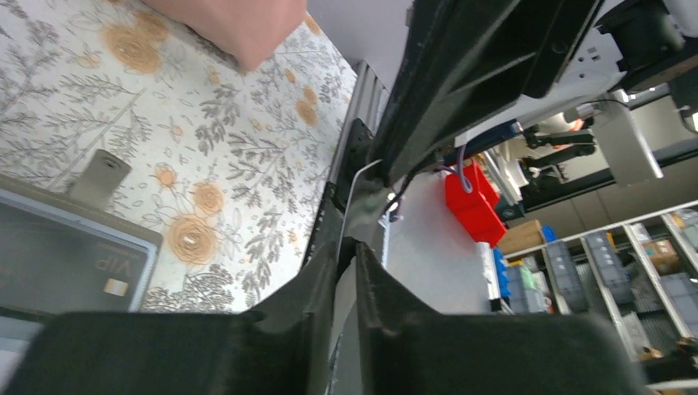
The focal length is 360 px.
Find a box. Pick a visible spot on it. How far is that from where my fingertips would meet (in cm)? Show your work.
Where the fingertips would meet: pixel (345, 246), depth ~ 14.9 cm
Box: pixel (660, 250), depth ~ 318.1 cm
Ahead = object depth - fingertip depth = 318.1 - 14.9 = 303.2 cm
Right of the fingertips ~ 281.9 cm
Down from the fingertips ~ 43.0 cm
Total distance = sqrt(ahead**2 + right**2 + down**2) = sqrt(303.2**2 + 281.9**2 + 43.0**2) = 416.2 cm
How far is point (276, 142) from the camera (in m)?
0.41
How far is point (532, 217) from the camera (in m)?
4.53
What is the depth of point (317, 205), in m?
0.42
